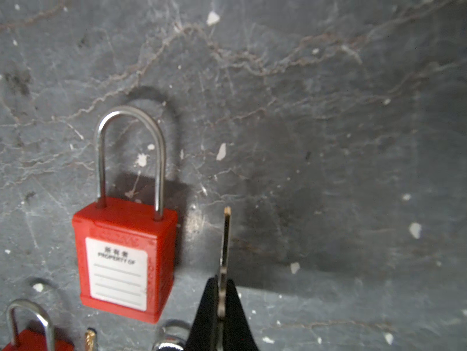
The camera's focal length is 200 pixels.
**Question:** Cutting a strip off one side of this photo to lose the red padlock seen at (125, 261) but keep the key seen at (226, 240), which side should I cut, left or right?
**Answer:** left

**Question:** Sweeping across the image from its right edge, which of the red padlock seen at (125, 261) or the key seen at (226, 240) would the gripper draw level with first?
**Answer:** the key

